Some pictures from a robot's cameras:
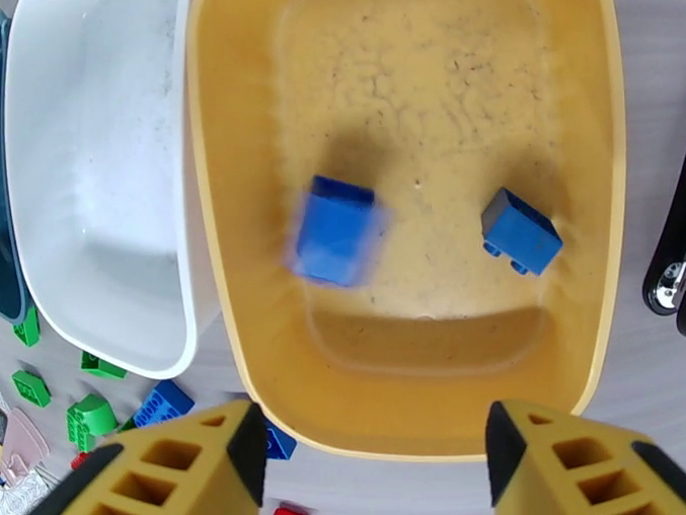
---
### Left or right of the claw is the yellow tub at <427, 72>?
right

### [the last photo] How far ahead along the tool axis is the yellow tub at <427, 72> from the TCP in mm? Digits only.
147

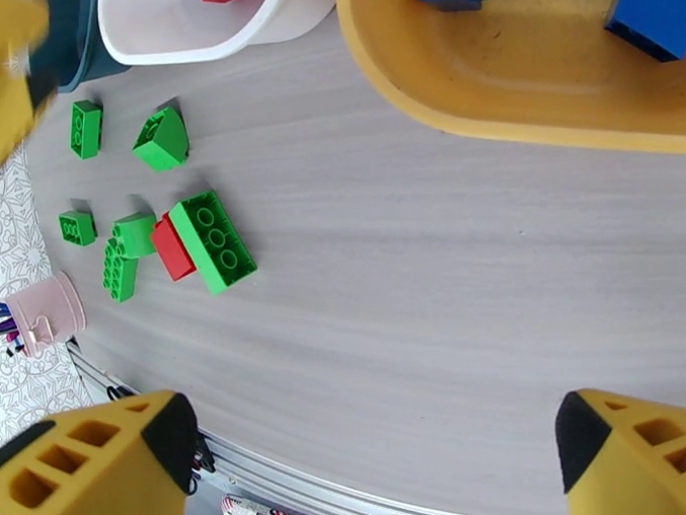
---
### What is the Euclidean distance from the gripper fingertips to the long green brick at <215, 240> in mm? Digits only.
210

